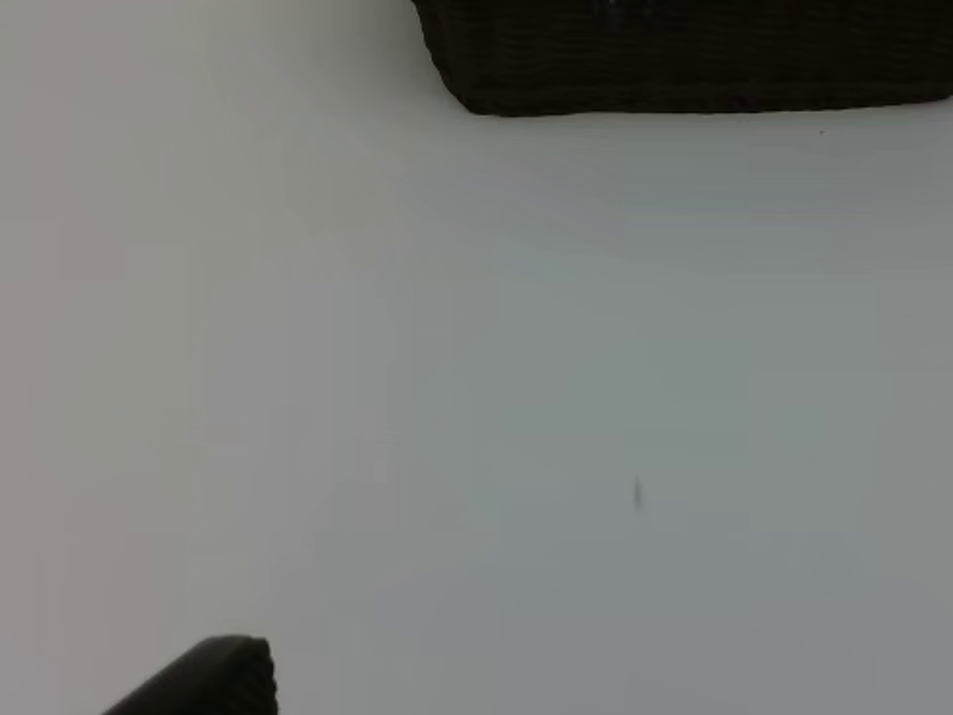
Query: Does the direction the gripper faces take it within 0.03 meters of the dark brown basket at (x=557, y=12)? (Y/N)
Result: N
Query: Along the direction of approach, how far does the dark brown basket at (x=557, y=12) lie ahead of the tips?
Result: Roughly 39.9 centimeters
